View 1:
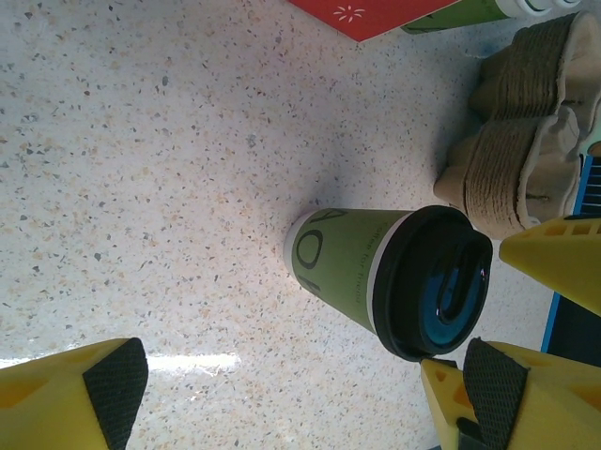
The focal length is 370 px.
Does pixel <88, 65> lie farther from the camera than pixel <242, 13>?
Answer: No.
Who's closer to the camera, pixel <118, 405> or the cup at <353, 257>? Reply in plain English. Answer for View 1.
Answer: Pixel <118, 405> is in front.
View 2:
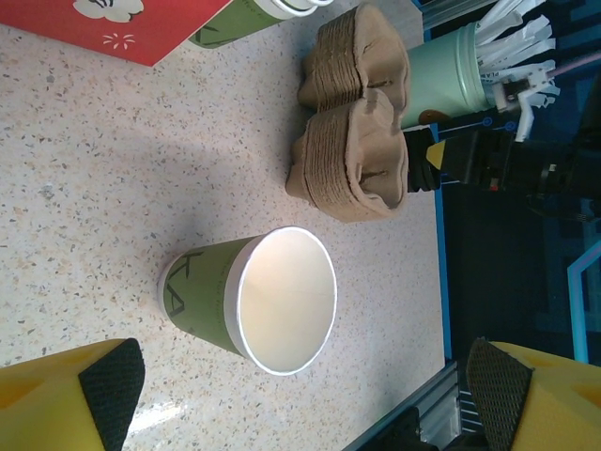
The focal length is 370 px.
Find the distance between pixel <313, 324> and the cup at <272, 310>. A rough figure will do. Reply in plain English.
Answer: About 4 cm apart.
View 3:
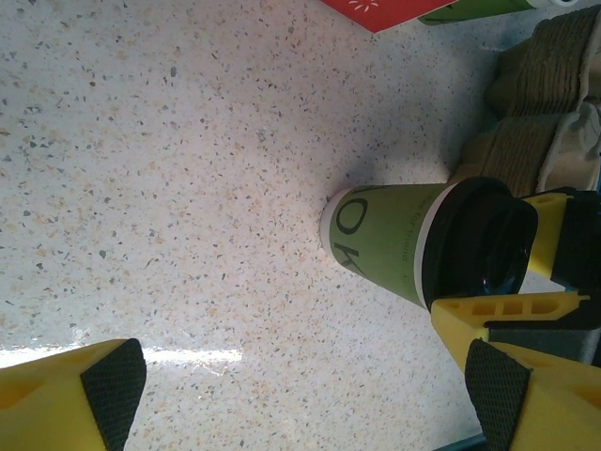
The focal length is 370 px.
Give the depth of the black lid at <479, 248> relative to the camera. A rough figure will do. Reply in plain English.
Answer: 17 cm from the camera.
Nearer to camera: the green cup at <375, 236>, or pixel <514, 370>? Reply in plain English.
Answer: Should be pixel <514, 370>.
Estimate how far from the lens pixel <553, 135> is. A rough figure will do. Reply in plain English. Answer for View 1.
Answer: Around 32 cm.
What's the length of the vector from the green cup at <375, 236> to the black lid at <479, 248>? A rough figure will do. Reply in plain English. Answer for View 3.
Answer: approx 6 cm
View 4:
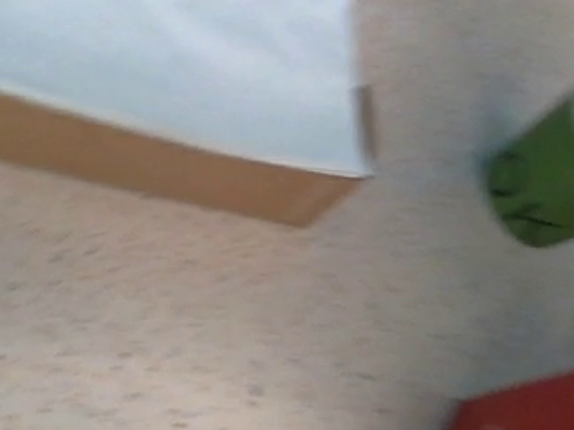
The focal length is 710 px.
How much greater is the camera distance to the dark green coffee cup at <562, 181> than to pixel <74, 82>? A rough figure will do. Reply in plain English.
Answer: 11 cm.
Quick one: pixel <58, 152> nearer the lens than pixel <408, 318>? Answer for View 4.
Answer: Yes.
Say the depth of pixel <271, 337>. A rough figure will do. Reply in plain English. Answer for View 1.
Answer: It's 28 cm away.
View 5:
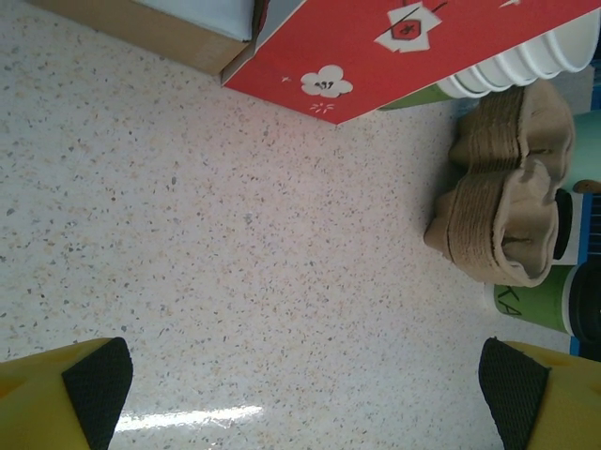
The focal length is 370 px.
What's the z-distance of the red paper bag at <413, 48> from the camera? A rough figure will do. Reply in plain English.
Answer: Roughly 20 cm from the viewpoint.
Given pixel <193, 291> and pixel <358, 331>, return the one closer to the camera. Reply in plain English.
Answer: Pixel <193, 291>, it seems.
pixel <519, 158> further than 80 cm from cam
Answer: No.
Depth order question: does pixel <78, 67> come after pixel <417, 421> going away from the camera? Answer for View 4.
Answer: No.
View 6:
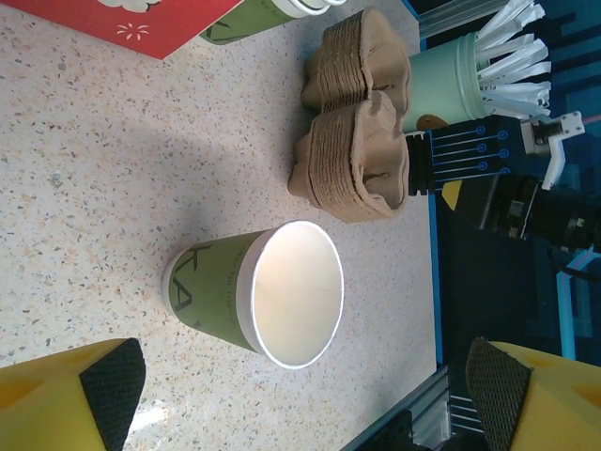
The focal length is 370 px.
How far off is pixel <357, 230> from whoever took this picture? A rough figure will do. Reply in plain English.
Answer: I'd say 50 cm.
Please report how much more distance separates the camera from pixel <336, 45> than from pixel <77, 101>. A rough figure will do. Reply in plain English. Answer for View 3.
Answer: 8 cm behind.
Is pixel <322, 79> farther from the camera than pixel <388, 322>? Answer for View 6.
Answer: No.
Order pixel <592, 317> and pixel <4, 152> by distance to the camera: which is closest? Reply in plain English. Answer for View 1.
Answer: Pixel <4, 152> is closer.
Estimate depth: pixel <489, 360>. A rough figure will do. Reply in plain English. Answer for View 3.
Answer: The depth is 8 cm.
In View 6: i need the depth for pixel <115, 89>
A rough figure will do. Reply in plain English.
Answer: It's 25 cm away.
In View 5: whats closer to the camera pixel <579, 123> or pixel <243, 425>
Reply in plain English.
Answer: pixel <243, 425>
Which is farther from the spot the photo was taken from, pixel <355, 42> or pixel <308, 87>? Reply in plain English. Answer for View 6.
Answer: pixel <308, 87>
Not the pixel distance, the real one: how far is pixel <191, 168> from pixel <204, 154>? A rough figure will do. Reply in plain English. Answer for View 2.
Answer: It comes to 2 cm.
